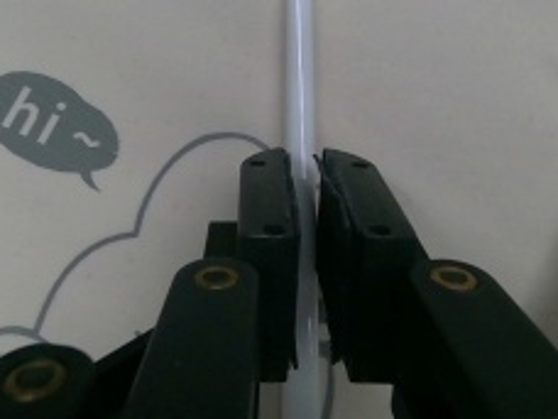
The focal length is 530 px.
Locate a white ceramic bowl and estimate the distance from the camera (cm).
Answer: Not in frame
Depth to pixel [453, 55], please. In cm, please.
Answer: 12.4
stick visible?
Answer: Yes
